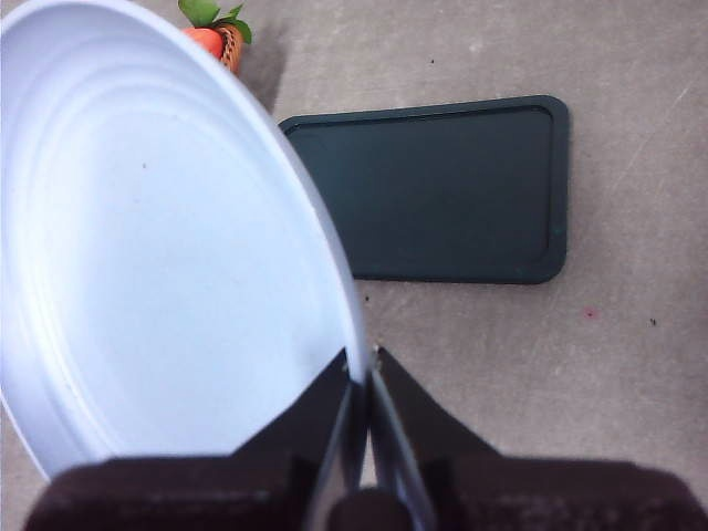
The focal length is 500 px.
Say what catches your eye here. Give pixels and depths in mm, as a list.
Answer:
- blue plate (167, 245): 173 mm

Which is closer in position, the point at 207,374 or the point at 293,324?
the point at 293,324

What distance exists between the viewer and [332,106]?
495mm

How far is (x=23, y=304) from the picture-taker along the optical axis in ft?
0.674

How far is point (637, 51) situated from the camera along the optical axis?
0.412 meters

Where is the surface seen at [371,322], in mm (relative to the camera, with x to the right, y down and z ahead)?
(6, 46, 387)

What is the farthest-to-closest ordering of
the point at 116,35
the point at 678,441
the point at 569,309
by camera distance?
the point at 569,309
the point at 678,441
the point at 116,35

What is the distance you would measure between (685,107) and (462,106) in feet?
0.555

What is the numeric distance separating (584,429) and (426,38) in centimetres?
38.0

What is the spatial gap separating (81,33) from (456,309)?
0.288m

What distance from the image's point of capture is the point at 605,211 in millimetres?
366

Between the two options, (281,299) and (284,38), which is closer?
(281,299)

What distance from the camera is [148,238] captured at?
0.177m

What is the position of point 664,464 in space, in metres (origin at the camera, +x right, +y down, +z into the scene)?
(0.178, 0.118, 0.295)

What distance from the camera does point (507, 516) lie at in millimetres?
54

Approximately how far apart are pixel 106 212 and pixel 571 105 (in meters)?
0.366

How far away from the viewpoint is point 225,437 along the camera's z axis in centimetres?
17.7

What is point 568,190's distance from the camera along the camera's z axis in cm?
38.1
